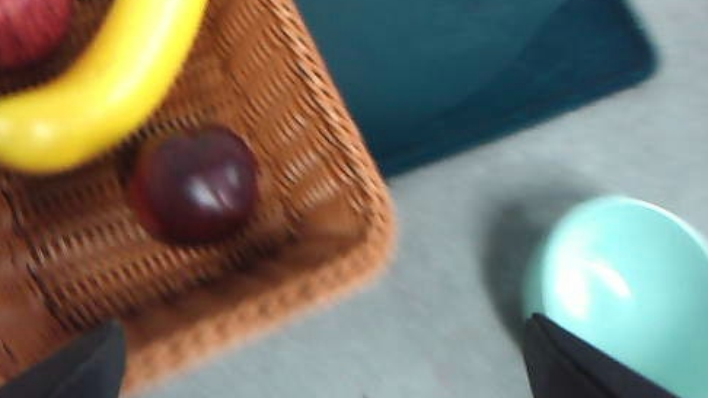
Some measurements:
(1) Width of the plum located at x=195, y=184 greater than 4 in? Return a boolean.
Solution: false
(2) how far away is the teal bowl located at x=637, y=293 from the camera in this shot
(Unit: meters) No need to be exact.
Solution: That's 0.42 m.
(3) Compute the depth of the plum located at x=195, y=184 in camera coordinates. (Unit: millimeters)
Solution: Roughly 287 mm.
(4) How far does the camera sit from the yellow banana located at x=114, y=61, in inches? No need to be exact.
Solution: 13 in, roughly.
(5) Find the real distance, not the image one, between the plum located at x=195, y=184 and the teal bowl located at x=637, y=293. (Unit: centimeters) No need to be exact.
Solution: roughly 29 cm
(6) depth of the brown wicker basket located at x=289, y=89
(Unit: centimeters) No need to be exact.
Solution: Looks like 35 cm.
